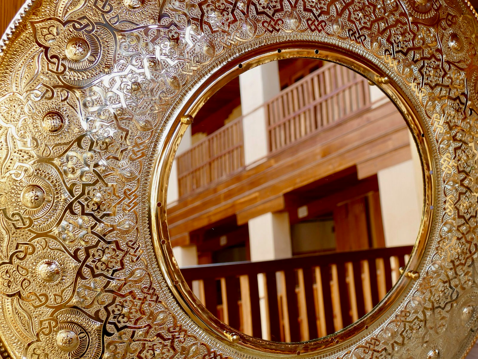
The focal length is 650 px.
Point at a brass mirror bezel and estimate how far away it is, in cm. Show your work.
Position in the image: (164, 176)
Opposite edges: (257, 351), (312, 45)
Size in the image = sqrt((312 - 257)**2 + (351 - 45)**2) = 311 px
Actual size ~ 38.2 cm
Depth = focal length * actual size / size in the image = 650 * 38.2 / 311 = 79.8 cm
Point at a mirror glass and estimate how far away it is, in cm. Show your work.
Position in the image: (295, 200)
Opposite edges: (263, 338), (326, 62)
Size in the image = sqrt((326 - 263)**2 + (338 - 62)**2) = 283 px
Actual size ~ 36.2 cm
Depth = focal length * actual size / size in the image = 650 * 36.2 / 283 = 83.1 cm
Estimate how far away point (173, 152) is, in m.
0.75
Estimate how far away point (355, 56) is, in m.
0.86
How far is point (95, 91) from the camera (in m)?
0.71
